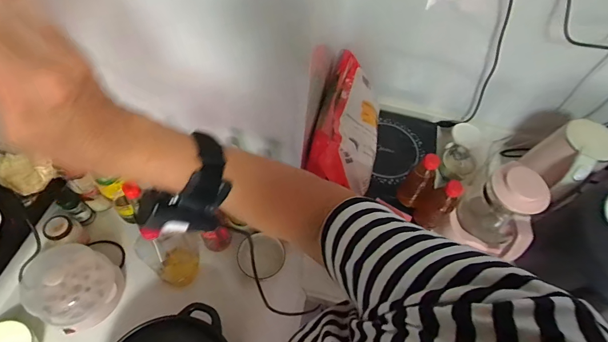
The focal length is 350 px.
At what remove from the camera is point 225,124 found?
67.8 cm

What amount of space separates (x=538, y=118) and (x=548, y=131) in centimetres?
4.8

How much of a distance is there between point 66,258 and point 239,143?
424 mm

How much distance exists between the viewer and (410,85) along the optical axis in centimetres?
104.6

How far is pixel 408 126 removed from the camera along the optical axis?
102.4 centimetres

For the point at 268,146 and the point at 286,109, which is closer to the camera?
the point at 286,109

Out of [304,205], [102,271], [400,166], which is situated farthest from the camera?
[400,166]

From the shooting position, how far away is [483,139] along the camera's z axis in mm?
1063

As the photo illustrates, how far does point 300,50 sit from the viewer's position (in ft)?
1.643

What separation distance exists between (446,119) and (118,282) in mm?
949

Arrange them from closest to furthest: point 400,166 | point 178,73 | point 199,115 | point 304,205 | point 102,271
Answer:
point 304,205
point 178,73
point 199,115
point 102,271
point 400,166

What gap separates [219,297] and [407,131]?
2.153 ft

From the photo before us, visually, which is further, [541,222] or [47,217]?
[47,217]

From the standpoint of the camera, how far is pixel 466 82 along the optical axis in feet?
3.183

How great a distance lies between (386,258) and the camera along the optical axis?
26.7 centimetres

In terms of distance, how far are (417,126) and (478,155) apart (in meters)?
0.190

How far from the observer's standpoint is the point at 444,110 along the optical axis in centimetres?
104.2

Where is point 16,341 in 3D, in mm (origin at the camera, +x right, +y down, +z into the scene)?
(-591, 349, 724)

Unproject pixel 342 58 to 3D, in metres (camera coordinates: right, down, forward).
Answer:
(0.101, -0.299, 0.934)

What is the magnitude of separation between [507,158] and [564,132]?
191 millimetres

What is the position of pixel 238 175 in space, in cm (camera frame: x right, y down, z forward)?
(-5.9, 0.4, 31.4)

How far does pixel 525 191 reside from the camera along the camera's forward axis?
68.7 cm

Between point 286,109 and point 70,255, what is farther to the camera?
point 70,255
